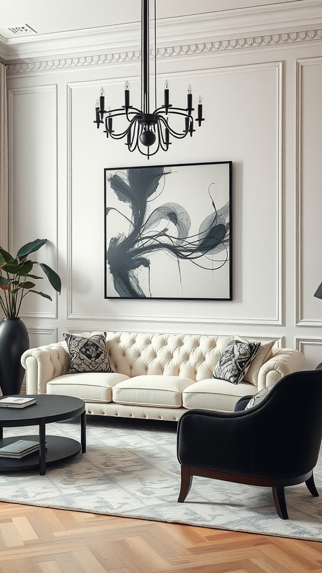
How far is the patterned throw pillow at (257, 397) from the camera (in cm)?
322.3
